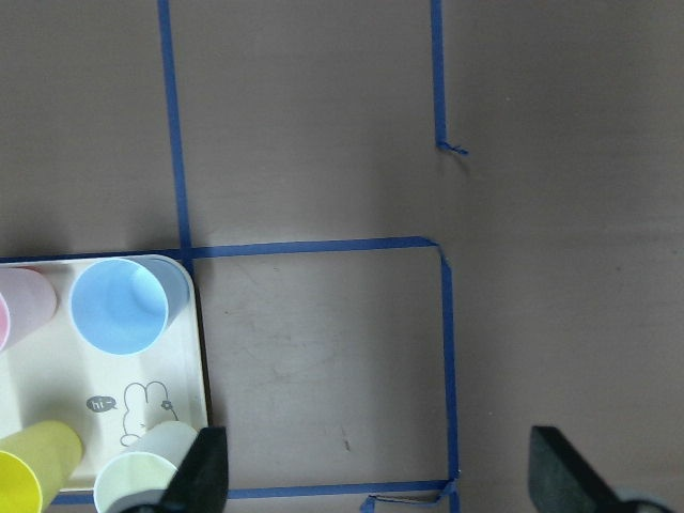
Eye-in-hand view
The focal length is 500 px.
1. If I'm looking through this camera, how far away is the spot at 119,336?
16.3 inches
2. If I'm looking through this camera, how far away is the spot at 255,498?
19.2 inches
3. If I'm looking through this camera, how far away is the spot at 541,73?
17.4 inches
